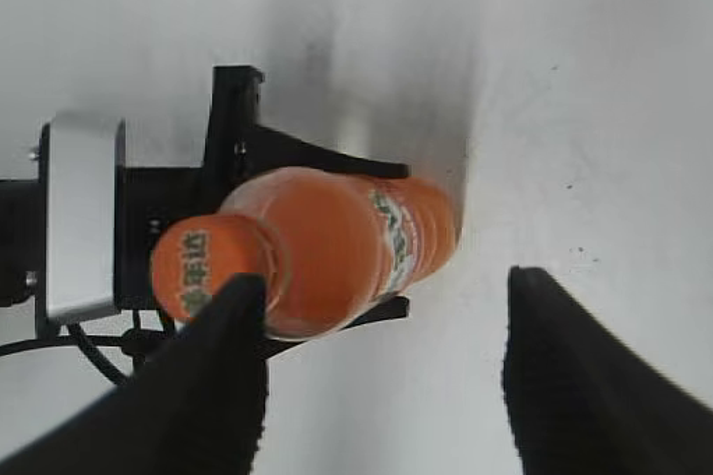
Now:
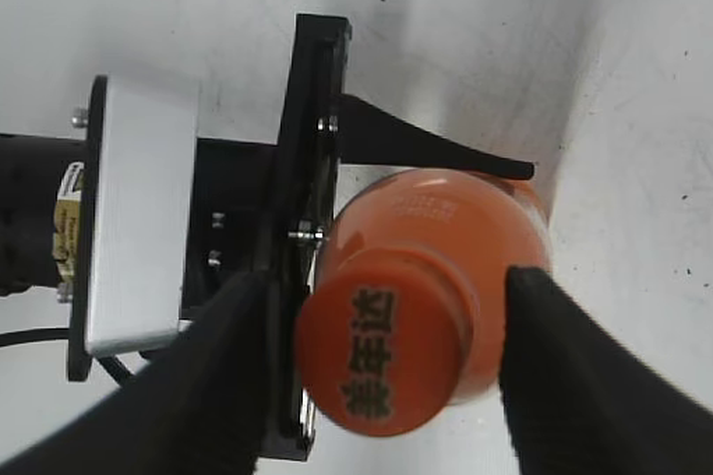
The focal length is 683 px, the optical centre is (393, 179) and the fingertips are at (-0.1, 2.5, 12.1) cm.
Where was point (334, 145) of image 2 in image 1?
[245, 164]
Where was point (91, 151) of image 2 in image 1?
[42, 175]
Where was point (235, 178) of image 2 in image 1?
[166, 195]
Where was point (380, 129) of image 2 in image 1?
[277, 148]
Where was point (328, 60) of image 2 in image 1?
[242, 100]
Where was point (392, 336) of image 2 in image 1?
[206, 260]
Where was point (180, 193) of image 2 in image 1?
[106, 200]
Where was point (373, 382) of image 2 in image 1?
[197, 290]
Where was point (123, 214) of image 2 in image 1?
[66, 218]
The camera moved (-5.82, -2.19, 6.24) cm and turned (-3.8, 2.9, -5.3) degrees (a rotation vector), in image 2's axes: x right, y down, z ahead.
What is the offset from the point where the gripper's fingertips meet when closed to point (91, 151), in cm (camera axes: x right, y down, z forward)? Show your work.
Same point in image 1: (42, 175)
Lens distortion: small
With the camera's turn undone = (42, 175) rotated by (3.8, -2.9, 5.3) degrees = (0, 94)
Shift in x = 0 − 91 = -91 px
Pixels from centre = 0 − 393 = -393 px
Depth = (focal length × move right − pixels from centre × move ahead) ÷ shift = (683 × (-5.82) − (-393) × 6.24) ÷ (-91) = (-3975.06 − (-2452.32)) ÷ (-91) = -1522.74 ÷ (-91) = 16.7 cm
Right of the camera = (x − centre x) × depth ÷ focal length = (91 − 393) × 16.7 ÷ 683 = -7.4 cm
Down from the camera = (y − centre y) × depth ÷ focal length = (151 − 179) × 16.7 ÷ 683 = -0.7 cm
Offset = (right, down, depth) − fingertips = (-7.4, -0.7, 16.7) − (-0.1, 2.5, 12.1) = (-7.3, -3.2, 4.6) cm
Between the fingers? no
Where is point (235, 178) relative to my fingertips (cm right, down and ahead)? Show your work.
Same point in image 1: (166, 195)
Lens distortion: small
With the camera's turn undone = (166, 195) rotated by (3.8, -2.9, 5.3) degrees = (128, 127)
Shift in x = 128 − 235 = -107 px
Pixels from centre = 128 − 393 = -265 px
Depth = (focal length × move right − pixels from centre × move ahead) ÷ shift = (683 × (-5.82) − (-265) × 6.24) ÷ (-107) = (-3975.06 − (-1653.6)) ÷ (-107) = -2321.46 ÷ (-107) = 21.7 cm
Right of the camera = (x − centre x) × depth ÷ focal length = (235 − 393) × 21.7 ÷ 683 = -5.0 cm
Down from the camera = (y − centre y) × depth ÷ focal length = (178 − 179) × 21.7 ÷ 683 = 0.0 cm
Offset = (right, down, depth) − fingertips = (-5.0, 0.0, 21.7) − (-0.1, 2.5, 12.1) = (-4.9, -2.5, 9.6) cm
Between the fingers? no
